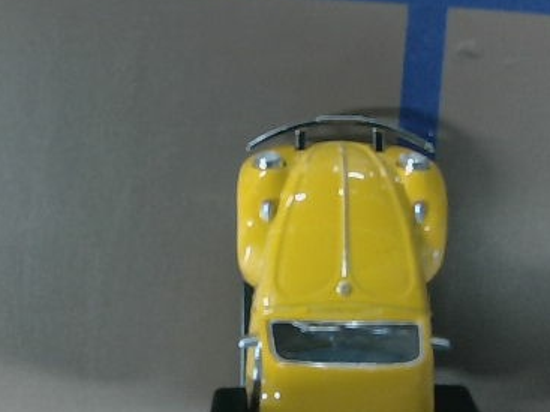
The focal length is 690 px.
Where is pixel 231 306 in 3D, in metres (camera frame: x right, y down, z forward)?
(-0.011, 0.026, 0.181)

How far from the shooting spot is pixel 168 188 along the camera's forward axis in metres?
0.18

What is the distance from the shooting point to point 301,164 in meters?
0.15

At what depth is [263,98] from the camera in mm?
177

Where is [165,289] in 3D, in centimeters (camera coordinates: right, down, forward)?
(-2.8, 2.2, 18.2)

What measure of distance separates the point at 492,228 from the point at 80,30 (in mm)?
117

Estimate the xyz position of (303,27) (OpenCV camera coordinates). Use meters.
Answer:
(0.007, -0.045, 0.175)

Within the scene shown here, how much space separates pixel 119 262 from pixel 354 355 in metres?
0.07

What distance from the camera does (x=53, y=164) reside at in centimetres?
17.9

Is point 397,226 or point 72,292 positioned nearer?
point 397,226

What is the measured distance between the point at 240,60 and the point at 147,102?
0.086ft

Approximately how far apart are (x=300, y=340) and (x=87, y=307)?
0.229 feet

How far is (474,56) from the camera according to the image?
174 mm

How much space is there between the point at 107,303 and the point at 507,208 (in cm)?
10.6

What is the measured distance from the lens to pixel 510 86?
17.5 cm

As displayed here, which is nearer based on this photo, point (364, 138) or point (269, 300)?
point (269, 300)

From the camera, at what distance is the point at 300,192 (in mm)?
149

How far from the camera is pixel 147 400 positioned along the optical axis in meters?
0.18

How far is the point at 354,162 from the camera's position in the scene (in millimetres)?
151

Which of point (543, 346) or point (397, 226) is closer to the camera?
point (397, 226)
